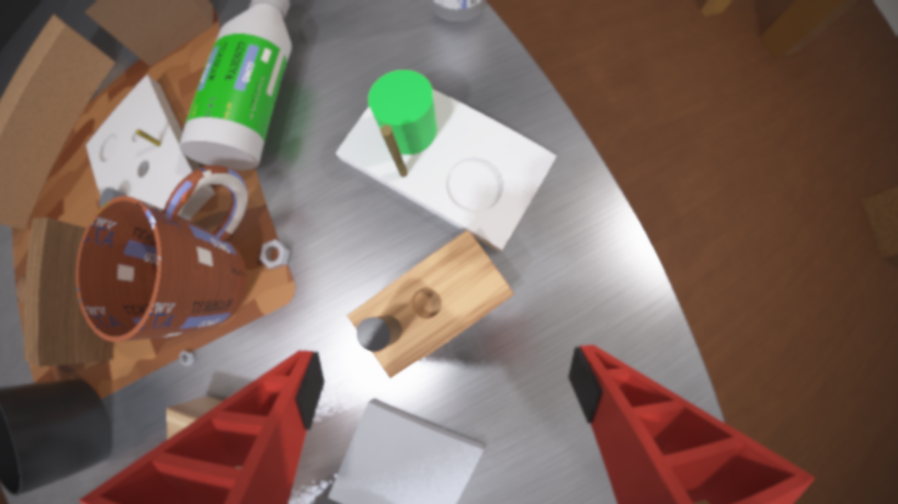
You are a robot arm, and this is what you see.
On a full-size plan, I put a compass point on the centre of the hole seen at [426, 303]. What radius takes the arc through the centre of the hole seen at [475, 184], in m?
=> 0.075
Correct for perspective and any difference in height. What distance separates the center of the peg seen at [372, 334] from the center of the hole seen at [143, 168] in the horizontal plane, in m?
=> 0.231
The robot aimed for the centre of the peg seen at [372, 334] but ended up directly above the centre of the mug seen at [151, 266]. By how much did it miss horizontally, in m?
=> 0.138
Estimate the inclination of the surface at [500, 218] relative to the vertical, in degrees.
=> 90
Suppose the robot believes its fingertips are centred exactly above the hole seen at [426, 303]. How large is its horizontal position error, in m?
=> 0.022
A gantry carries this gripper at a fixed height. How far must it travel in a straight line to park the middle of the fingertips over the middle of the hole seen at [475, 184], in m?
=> 0.089
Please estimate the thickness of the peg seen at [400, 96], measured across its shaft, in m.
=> 0.034
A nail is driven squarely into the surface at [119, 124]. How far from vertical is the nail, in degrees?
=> 0
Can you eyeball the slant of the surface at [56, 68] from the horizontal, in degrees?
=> 90
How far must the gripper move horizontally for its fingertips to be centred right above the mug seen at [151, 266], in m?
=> 0.171
